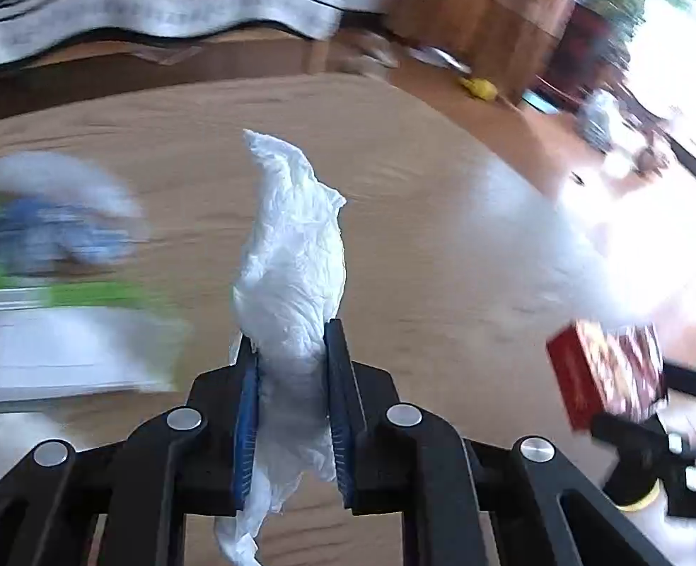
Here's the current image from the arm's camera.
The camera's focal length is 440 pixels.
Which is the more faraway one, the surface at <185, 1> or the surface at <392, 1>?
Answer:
the surface at <392, 1>
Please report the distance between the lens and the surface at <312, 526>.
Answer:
0.6 feet
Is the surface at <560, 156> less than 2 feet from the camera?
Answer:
no
